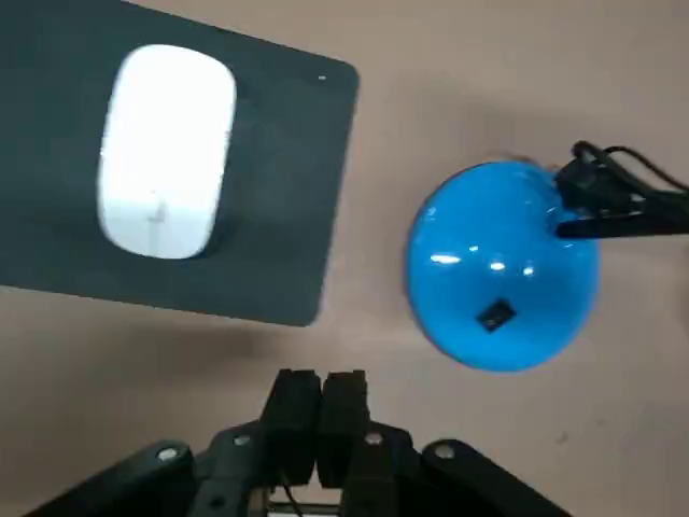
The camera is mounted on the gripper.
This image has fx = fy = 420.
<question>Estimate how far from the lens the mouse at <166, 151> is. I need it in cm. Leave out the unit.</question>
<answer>21.5</answer>
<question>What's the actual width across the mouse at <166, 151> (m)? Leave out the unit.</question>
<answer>0.062</answer>
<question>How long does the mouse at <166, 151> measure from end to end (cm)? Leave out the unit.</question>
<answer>11.3</answer>
